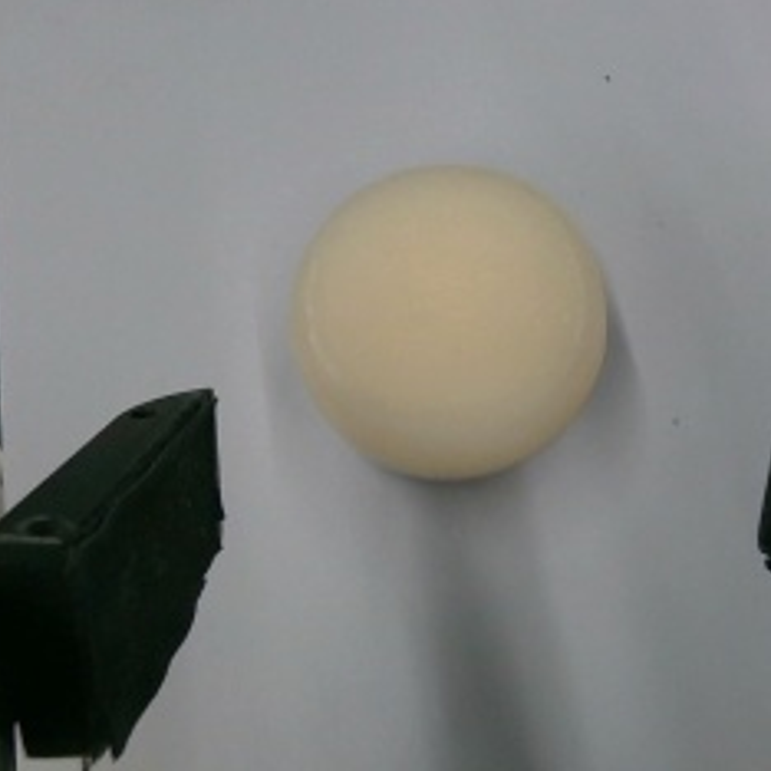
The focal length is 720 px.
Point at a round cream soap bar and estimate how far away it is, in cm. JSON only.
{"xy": [449, 334], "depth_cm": 13.8}
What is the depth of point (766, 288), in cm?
17.8
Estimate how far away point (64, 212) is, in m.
0.19
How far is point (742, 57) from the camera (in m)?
0.20
